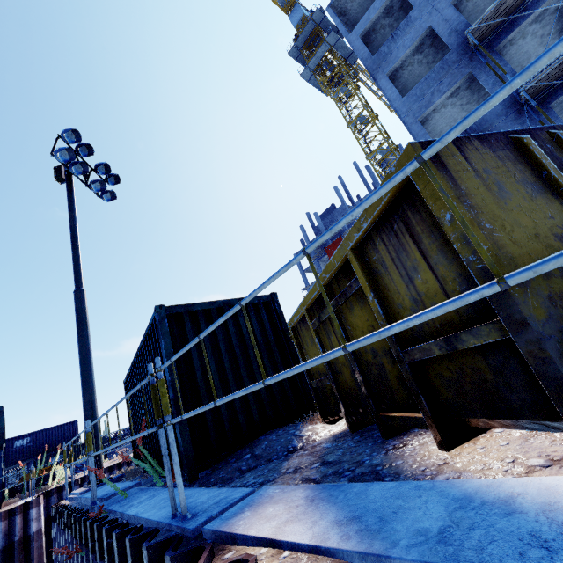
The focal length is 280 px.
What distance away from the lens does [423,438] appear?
2.29 meters

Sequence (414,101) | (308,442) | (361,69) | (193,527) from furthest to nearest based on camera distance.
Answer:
(361,69) > (414,101) > (308,442) > (193,527)

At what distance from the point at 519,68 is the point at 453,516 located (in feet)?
75.6

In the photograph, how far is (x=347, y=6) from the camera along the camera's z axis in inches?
822

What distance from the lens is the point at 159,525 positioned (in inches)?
101

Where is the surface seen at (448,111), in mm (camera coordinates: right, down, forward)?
(9993, -10204, 16875)

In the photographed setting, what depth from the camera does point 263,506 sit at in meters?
2.03

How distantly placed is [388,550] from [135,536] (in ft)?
8.01

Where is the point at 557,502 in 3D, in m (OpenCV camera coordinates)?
(1.02, 0.82, 1.04)

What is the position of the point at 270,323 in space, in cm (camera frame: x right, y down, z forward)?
(-23, 86, 577)

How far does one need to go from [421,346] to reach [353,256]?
879 millimetres

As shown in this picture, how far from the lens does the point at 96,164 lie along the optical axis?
11.4 metres

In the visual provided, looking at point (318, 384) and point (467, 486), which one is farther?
point (318, 384)

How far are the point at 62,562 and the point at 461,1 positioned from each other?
27.1 metres

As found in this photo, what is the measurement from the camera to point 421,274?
5.83ft

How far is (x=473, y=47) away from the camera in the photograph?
44.4 feet

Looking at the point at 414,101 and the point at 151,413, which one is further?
the point at 414,101

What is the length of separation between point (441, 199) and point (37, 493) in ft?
76.8

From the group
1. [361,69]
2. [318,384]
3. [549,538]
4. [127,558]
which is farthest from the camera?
[361,69]

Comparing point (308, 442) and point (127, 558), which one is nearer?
point (127, 558)

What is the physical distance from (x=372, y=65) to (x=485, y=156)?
2139cm

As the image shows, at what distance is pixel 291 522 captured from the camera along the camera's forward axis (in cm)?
163

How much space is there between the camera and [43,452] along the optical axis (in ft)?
94.0
